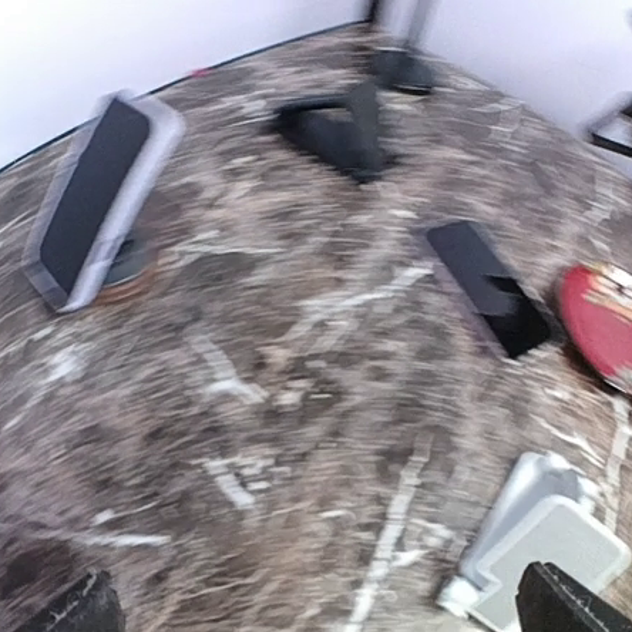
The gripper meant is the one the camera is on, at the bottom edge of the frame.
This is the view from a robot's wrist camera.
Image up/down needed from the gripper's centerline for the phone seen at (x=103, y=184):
Up
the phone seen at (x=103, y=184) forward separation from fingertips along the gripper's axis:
247mm
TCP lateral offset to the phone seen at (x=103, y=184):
Left: 142mm
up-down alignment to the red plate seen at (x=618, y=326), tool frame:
Down: 65mm
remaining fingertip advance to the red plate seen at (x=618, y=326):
320mm
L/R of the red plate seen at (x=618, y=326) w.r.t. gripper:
Right
